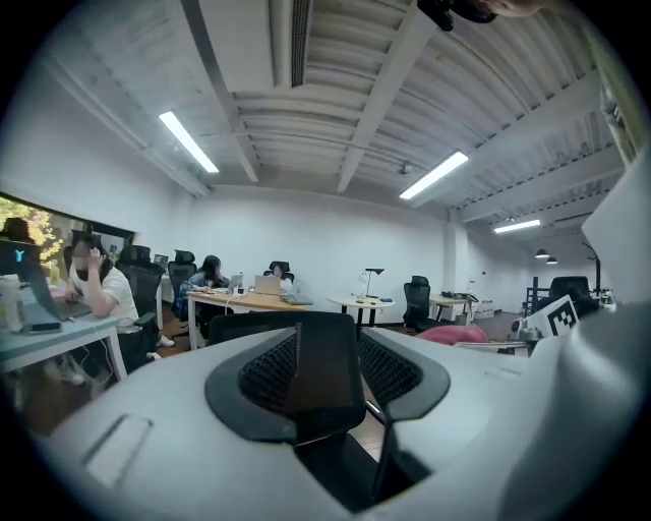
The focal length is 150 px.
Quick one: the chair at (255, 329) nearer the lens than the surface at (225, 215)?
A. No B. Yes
B.
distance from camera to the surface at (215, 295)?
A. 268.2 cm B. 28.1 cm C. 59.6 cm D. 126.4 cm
D.
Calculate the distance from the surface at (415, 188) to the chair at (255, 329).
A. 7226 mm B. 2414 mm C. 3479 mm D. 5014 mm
B.
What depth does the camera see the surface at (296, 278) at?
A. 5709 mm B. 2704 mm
B.
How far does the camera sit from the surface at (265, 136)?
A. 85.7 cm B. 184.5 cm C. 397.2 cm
B.
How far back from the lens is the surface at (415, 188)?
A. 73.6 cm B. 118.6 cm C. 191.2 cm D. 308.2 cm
C.
